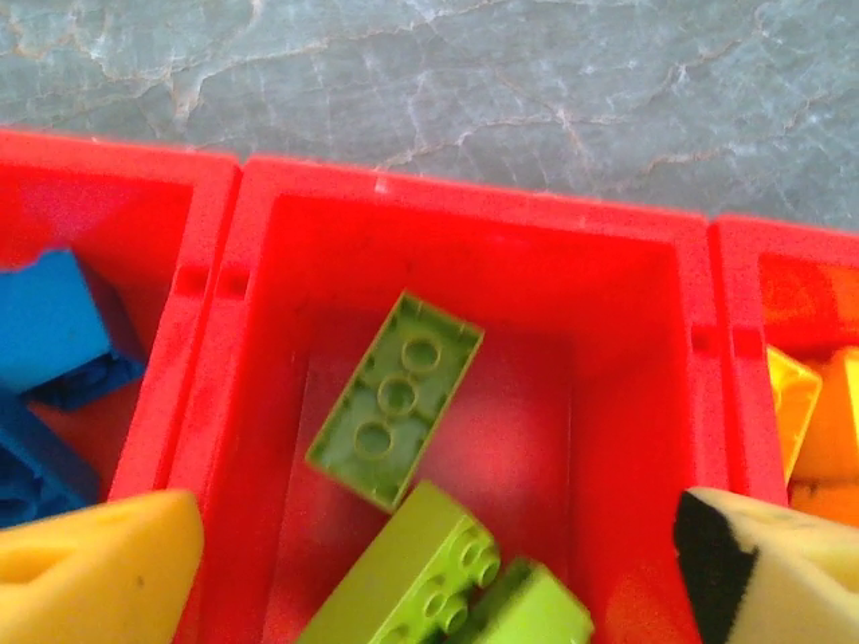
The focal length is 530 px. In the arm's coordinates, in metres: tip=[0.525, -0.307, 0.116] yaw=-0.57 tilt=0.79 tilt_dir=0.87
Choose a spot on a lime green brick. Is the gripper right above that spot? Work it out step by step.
Lime green brick: pixel (373, 436)
Going straight down, the gripper lands at: (405, 514)
Gap right in the picture ≈ -0.010 m
Gap up in the picture ≈ 0.021 m
Picture right, in the arm's axes = (cos(yaw), sin(yaw)) = (cos(-0.57), sin(-0.57)) = (0.842, -0.540)
Picture up, in the arm's axes = (-sin(yaw), cos(yaw)) = (0.540, 0.842)
Move = gap right * picture right + gap up * picture up = -0.010 * (0.842, -0.540) + 0.021 * (0.540, 0.842) = (0.003, 0.023) m
Target = tip + move = (0.525, -0.307) + (0.003, 0.023) = (0.528, -0.284) m
Length of the move = sqrt(0.003^2 + 0.023^2) = 0.023 m
Lined up (within 0.02 m)? 0.023 >= 0.02, so no
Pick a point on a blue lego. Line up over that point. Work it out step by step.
Blue lego: pixel (70, 348)
Going straight down, the gripper lands at: (405, 514)
Gap right in the picture ≈ -0.101 m
Gap up in the picture ≈ 0.048 m
Picture right, in the arm's axes = (cos(yaw), sin(yaw)) = (cos(-0.57), sin(-0.57)) = (0.842, -0.540)
Picture up, in the arm's axes = (-sin(yaw), cos(yaw)) = (0.540, 0.842)
Move = gap right * picture right + gap up * picture up = -0.101 * (0.842, -0.540) + 0.048 * (0.540, 0.842) = (-0.059, 0.095) m
Target = tip + move = (0.525, -0.307) + (-0.059, 0.095) = (0.466, -0.212) m
Length of the move = sqrt((-0.059)^2 + 0.095^2) = 0.112 m
Lined up to begin with (within 0.02 m)? 0.112 >= 0.02, so no
